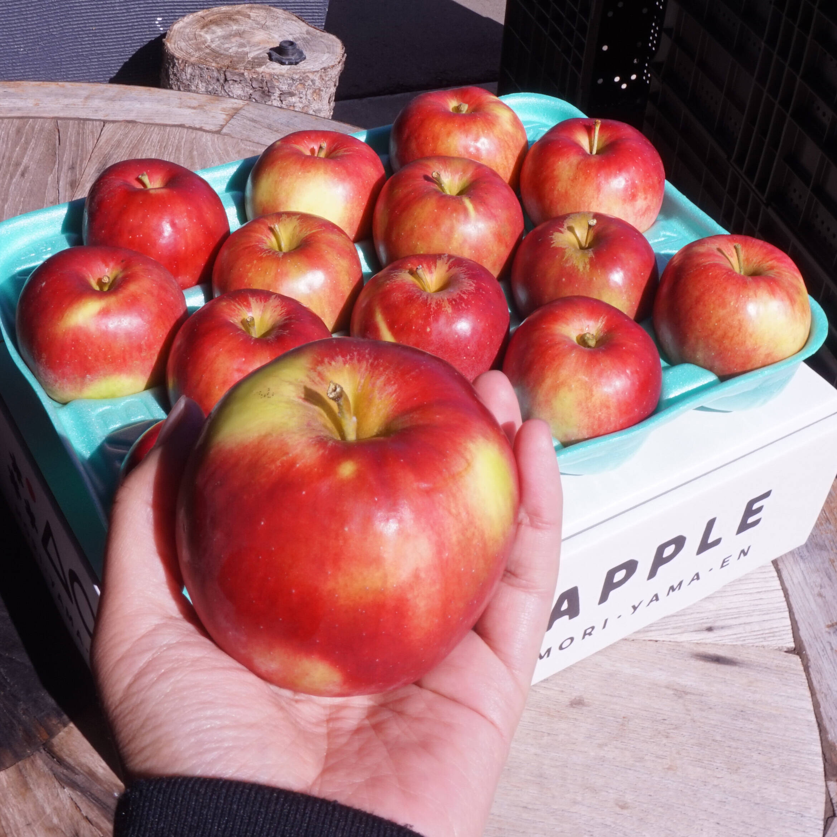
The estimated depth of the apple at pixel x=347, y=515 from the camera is 31.3 centimeters.
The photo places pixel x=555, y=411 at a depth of 43.2 centimeters.
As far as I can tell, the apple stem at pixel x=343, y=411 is 32.5 centimeters from the camera.
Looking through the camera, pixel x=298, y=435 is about 32.1 centimeters away.
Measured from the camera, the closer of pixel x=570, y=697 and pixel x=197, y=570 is pixel x=197, y=570.
